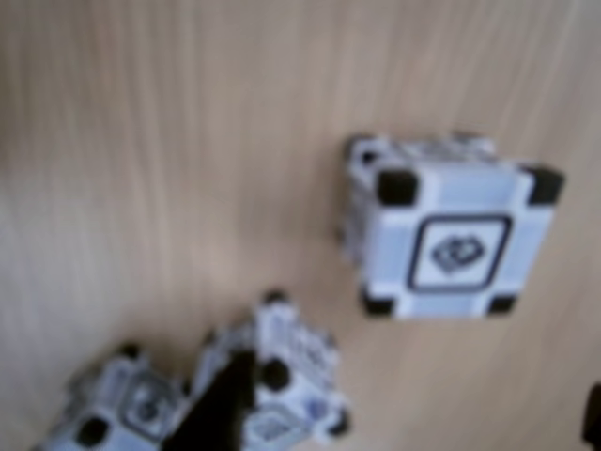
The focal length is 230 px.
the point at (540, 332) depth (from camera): 15.6 cm.
